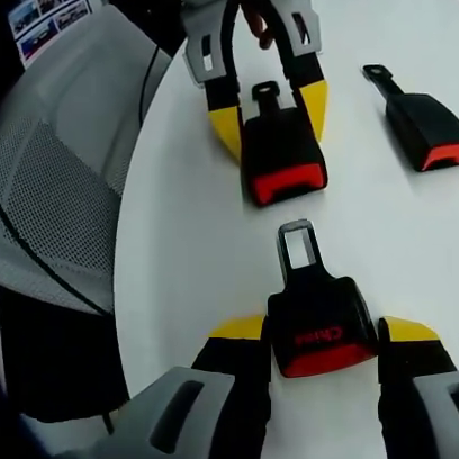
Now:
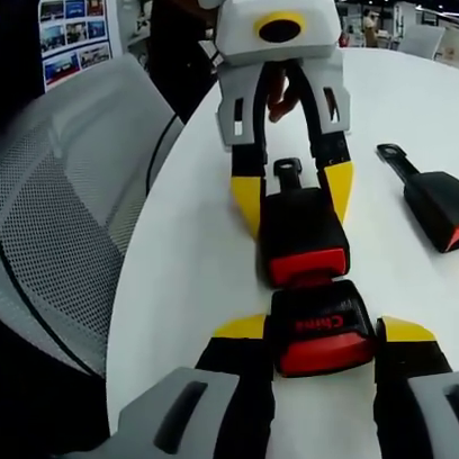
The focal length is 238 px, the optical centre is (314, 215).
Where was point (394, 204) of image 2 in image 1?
[376, 121]
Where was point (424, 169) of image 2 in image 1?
[409, 90]
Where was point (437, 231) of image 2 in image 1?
[414, 150]
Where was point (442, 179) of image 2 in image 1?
[425, 101]
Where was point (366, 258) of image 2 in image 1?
[345, 174]
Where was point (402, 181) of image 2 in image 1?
[384, 100]
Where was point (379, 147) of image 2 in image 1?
[365, 68]
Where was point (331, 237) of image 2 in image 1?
[308, 154]
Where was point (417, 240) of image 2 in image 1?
[396, 157]
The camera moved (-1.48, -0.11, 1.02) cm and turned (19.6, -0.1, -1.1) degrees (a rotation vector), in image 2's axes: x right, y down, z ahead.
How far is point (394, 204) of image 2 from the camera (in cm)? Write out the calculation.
Match in image 1: (376, 121)
Lens distortion: too large to triangulate
Depth by eye ≈ 20.5 cm
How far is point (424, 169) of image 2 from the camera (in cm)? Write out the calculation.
Match in image 1: (409, 90)
Lens distortion: too large to triangulate
Depth by eye ≈ 24.3 cm
